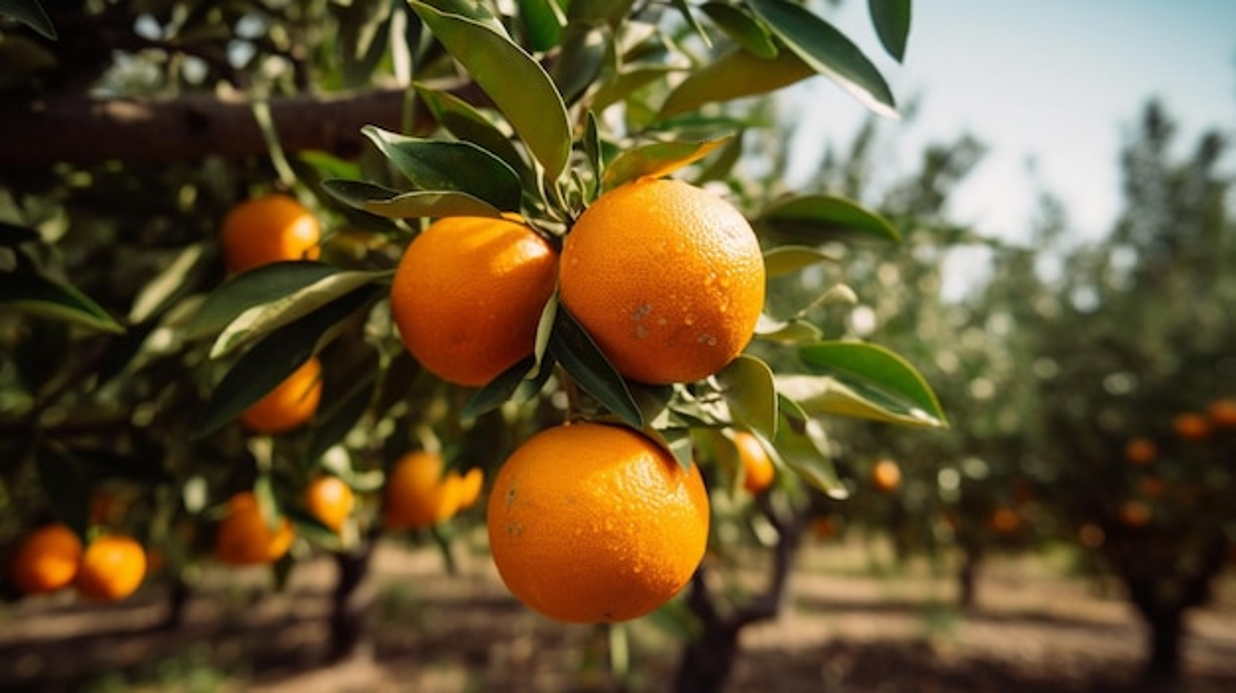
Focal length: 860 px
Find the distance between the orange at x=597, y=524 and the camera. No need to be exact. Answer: about 310 millimetres
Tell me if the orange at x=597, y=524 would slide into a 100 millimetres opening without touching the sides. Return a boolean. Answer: true
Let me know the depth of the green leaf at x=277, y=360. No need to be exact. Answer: about 370 millimetres
